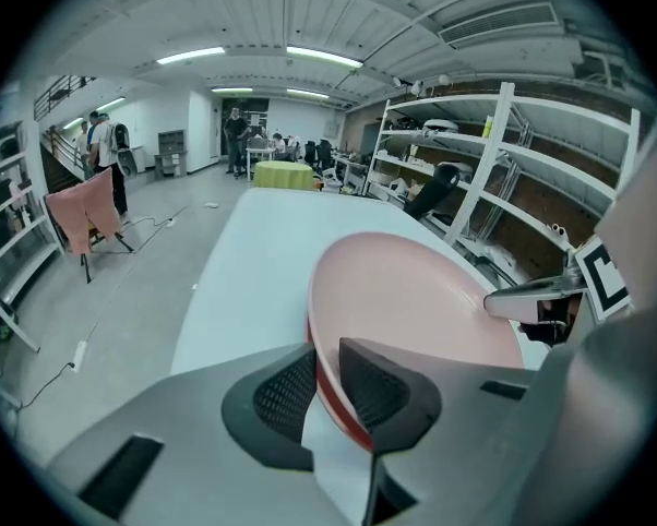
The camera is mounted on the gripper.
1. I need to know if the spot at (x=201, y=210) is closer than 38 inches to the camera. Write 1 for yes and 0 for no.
0
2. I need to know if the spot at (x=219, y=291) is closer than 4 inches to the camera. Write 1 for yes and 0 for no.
0
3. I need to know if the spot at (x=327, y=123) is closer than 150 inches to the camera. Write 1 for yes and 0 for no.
0
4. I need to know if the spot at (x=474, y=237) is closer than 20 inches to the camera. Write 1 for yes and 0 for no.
0
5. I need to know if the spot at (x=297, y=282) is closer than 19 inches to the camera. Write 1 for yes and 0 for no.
1
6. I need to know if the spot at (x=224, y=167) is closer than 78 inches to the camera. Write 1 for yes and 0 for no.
0
